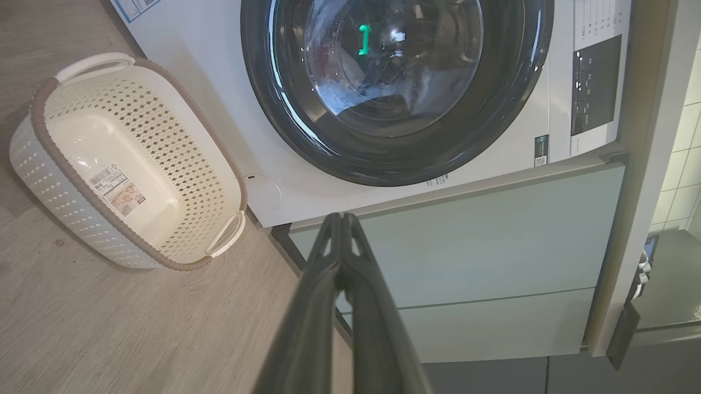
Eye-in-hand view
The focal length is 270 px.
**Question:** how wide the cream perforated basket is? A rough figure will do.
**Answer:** That'd be about 298 mm.

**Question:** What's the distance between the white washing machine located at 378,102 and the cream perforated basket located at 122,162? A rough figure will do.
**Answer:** I get 474 mm.

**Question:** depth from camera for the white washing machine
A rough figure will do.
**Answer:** 510 mm from the camera.

